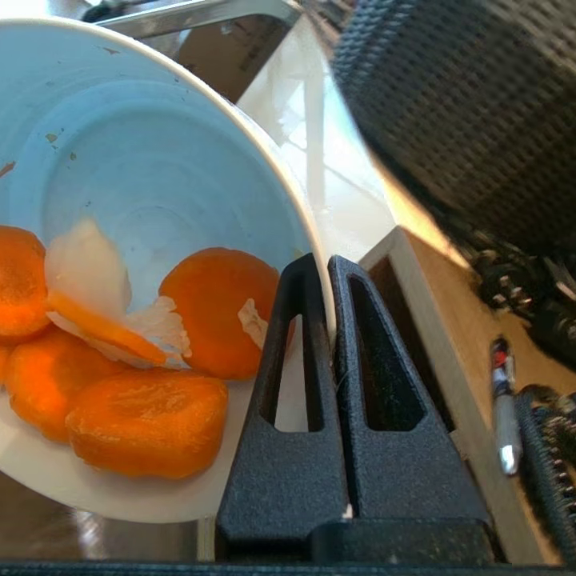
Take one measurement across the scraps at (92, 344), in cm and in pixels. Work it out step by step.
Real size ≈ 6.3 cm
Edges: (70, 446), (115, 244)
Apparent size = √((115 − 70)² + (446 − 244)²) = 207 px
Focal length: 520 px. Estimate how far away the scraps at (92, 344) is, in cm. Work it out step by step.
Distance = focal length × real size / apparent size = 520 × 6.3 / 207 = 15.8 cm
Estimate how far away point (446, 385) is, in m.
0.317
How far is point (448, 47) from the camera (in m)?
0.434
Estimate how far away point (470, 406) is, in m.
0.297
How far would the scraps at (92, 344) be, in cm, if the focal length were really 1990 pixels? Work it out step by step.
Distance = focal length × real size / apparent size = 1990 × 6.3 / 207 = 60.6 cm
